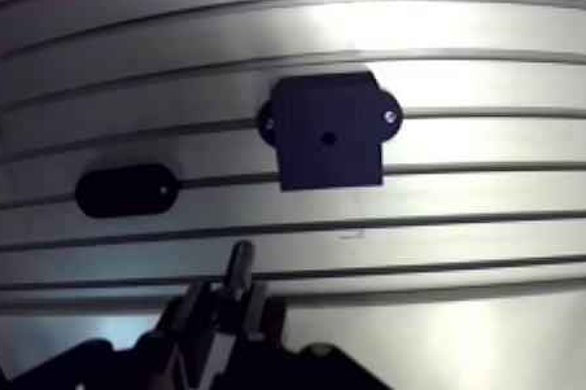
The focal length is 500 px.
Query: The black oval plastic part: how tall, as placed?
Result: 25 millimeters
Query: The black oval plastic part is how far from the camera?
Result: 421 millimeters
